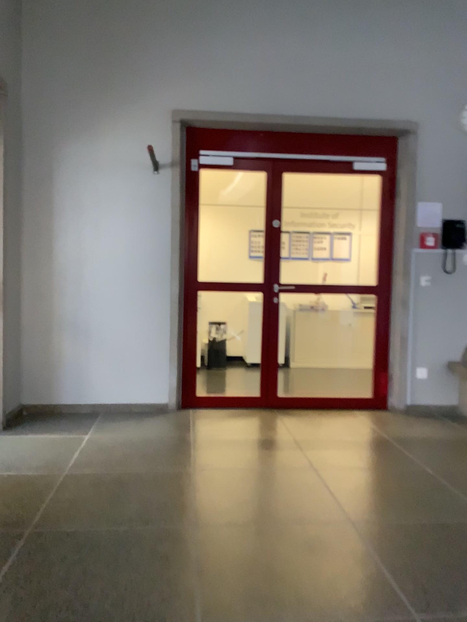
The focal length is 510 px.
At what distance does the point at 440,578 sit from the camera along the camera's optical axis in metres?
1.91

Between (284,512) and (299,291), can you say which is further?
(299,291)

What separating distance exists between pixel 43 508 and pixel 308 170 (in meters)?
3.28

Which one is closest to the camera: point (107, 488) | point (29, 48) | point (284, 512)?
point (284, 512)

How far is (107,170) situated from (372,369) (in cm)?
287

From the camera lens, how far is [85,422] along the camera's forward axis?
387 centimetres

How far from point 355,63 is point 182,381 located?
9.99 ft

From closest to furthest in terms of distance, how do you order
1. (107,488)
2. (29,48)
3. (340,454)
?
(107,488), (340,454), (29,48)

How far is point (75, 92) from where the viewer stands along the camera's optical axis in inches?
162

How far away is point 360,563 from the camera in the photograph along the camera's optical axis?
201 centimetres

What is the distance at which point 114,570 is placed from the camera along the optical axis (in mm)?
1911

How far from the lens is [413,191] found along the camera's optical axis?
4430 millimetres

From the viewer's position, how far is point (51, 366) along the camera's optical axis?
13.8ft

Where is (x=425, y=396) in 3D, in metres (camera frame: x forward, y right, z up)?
(4.51, 1.70, -0.81)

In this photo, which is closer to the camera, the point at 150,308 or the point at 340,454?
the point at 340,454

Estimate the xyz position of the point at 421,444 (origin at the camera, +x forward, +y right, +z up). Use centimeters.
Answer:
(348, 128, -96)

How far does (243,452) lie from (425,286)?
7.46 feet

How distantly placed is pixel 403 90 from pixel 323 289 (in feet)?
5.95

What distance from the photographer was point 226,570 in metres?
1.93

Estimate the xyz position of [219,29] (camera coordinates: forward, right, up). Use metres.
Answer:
(4.21, -0.11, 2.26)

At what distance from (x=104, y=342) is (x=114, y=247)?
0.79m

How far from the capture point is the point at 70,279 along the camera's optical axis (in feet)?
13.7

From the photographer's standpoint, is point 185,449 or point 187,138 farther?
point 187,138
